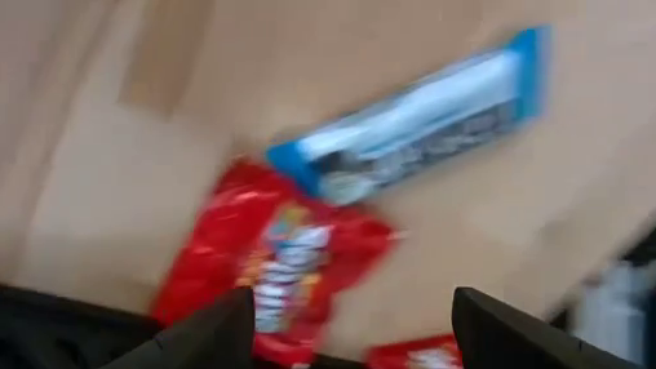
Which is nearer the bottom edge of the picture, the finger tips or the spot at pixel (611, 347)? The spot at pixel (611, 347).
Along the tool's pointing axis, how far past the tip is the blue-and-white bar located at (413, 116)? 4cm.
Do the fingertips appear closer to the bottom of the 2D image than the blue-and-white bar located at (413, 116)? Yes.
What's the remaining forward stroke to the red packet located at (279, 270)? 5cm.
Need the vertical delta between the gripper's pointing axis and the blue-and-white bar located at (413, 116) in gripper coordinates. 5cm up.
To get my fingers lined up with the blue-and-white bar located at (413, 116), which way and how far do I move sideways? 2cm right.
